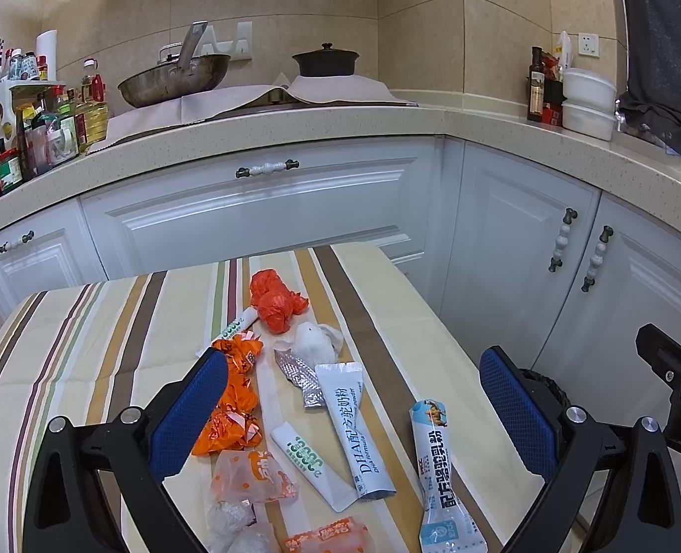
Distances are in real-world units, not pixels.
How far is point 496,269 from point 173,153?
2.223 feet

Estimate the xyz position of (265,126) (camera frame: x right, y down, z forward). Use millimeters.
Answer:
(-134, -259, 478)

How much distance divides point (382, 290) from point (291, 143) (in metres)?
0.326

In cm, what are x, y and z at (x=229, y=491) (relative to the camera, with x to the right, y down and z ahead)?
(-8.0, 15.1, 16.6)

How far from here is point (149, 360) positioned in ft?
0.982

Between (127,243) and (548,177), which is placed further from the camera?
(127,243)

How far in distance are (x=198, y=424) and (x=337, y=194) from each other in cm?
57.9

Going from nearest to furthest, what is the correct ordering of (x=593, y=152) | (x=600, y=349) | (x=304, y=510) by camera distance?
(x=304, y=510) → (x=593, y=152) → (x=600, y=349)

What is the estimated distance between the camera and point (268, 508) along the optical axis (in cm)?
17.7

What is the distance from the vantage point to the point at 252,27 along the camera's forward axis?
2.481 ft

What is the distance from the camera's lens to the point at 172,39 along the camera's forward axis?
67.6 centimetres

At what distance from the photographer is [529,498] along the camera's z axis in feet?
0.519

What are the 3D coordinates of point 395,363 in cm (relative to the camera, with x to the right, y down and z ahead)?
(5.4, 8.8, 29.7)

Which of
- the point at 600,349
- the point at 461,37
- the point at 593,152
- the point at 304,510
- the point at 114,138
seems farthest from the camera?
the point at 461,37

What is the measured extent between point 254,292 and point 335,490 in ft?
0.808

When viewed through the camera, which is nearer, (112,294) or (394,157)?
(112,294)

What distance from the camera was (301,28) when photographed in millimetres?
814

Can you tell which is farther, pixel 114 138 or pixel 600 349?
pixel 114 138

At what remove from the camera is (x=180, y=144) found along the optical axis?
1.429ft

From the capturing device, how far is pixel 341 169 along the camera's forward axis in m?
0.597

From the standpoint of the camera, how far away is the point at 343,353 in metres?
0.312

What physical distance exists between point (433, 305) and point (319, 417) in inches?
27.92

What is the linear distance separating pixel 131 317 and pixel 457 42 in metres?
0.940
